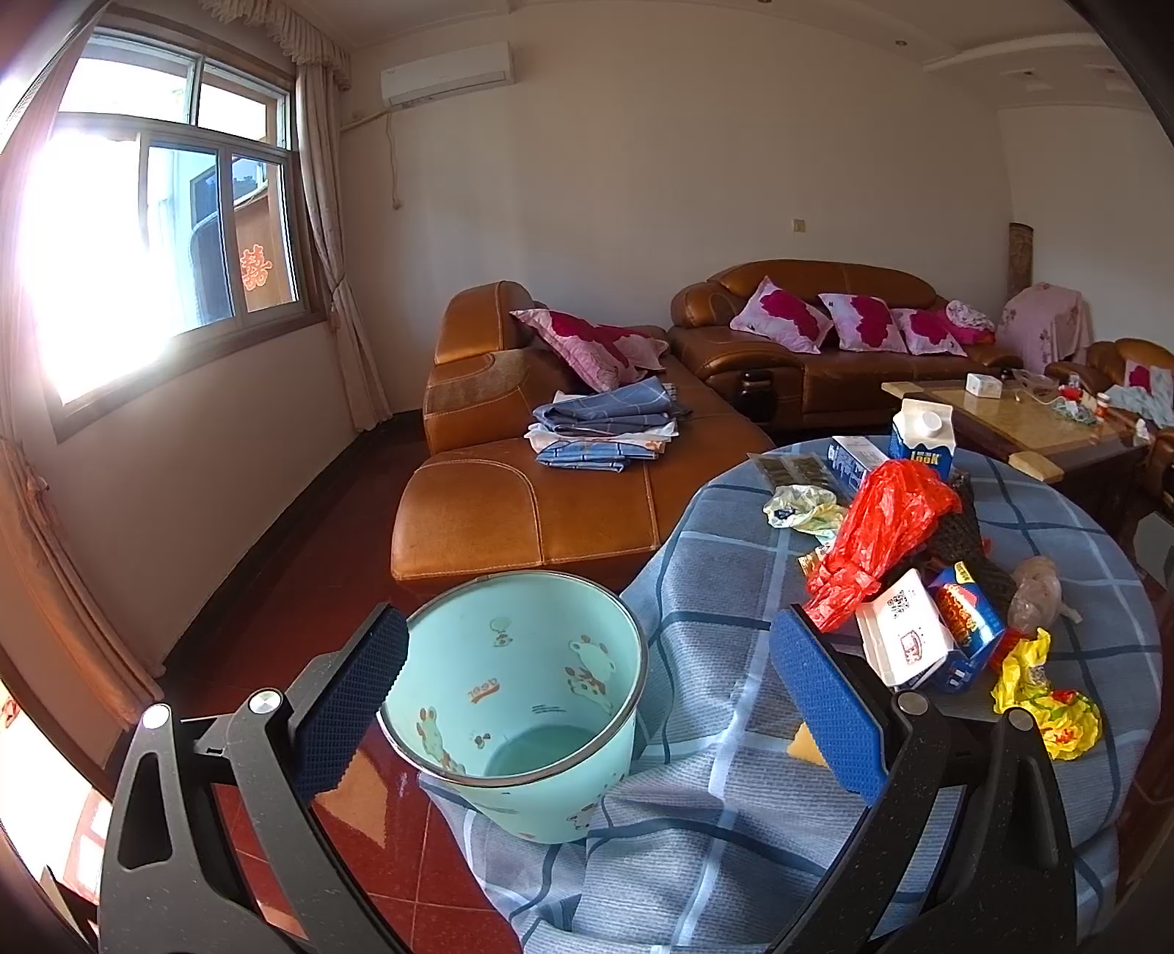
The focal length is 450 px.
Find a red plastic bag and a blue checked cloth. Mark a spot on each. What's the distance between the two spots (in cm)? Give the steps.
Red plastic bag: at (899, 505), depth: about 25.2 cm
Blue checked cloth: at (601, 455), depth: about 104.8 cm
Gap across the image: about 19.4 cm
Depth gap = 104.8 - 25.2 = 79.6 cm
Total distance = sqrt(gap across the image^2 + depth gap^2) = sqrt(19.4^2 + 79.6^2) = 81.9 cm
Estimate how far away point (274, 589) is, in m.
1.386
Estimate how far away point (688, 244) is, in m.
2.415
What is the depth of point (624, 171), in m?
2.199
